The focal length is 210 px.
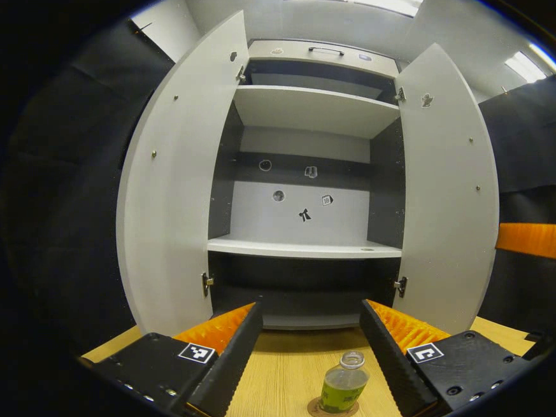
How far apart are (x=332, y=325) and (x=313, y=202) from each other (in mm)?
444

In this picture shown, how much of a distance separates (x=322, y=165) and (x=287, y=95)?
307mm

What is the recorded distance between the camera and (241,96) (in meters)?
0.485

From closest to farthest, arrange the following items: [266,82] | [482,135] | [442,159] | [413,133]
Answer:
[482,135] → [442,159] → [413,133] → [266,82]

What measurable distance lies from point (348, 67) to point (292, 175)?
45.6cm

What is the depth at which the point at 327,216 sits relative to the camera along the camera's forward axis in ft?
2.271

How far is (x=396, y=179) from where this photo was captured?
491 mm

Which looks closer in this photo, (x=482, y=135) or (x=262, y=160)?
(x=482, y=135)

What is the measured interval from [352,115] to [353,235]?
466mm

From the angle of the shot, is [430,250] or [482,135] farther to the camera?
[430,250]

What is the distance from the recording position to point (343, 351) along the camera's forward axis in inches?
17.03

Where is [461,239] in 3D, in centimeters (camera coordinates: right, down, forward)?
(29.7, 5.6, 23.5)

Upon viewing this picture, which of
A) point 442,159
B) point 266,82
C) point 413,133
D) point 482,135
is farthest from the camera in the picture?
point 266,82

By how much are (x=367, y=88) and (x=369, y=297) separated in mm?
809

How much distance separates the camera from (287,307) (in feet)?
1.684

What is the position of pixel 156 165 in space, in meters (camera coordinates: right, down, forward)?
(-0.143, -0.056, 0.204)

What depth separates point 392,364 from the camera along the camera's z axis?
0.193 ft

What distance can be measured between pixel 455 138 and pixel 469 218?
0.558 ft

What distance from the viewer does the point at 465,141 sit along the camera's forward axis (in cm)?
22.1

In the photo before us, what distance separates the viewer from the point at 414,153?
1.294 ft

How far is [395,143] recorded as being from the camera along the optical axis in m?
0.498

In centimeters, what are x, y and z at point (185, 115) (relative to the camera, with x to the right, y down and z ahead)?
(-13.8, -14.6, 24.1)

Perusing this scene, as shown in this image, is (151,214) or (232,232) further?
(232,232)
